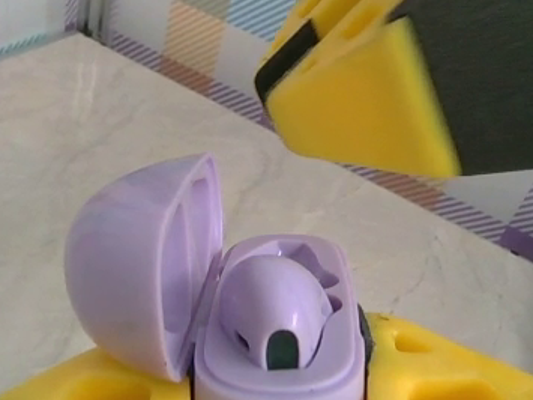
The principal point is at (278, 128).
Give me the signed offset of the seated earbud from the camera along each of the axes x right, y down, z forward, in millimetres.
(0, 20, 65)
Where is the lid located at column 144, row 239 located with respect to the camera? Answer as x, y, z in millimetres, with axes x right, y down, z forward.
(-14, 12, 64)
